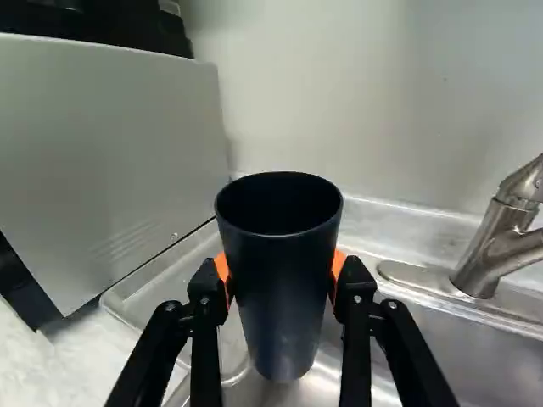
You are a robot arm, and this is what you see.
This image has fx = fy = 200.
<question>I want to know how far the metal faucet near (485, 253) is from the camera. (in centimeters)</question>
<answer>~26.6 cm</answer>
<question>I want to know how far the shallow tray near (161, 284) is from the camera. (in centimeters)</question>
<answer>~32.8 cm</answer>
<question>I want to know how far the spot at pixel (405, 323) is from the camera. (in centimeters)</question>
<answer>~10.7 cm</answer>
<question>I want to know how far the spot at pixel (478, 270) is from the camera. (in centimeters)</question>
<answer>~27.9 cm</answer>
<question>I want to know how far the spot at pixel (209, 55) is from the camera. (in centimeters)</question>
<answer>~43.9 cm</answer>
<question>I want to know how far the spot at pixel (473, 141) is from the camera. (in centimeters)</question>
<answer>~31.9 cm</answer>
